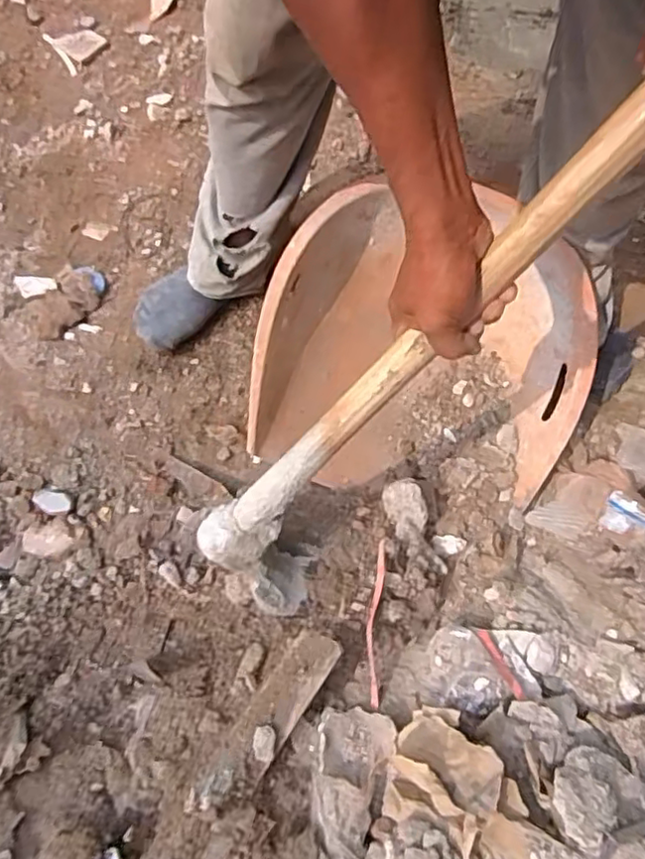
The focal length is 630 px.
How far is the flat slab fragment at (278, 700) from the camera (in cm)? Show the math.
Edge pixels: (327, 636), (235, 778)
Physical size ≈ 16.7 cm
Size in pixels = √((327 - 235)² + (778 - 636)²) = 169 px
Depth = focal length · physical size / size in pixels = 630 · 16.7 / 169 = 62.3 cm
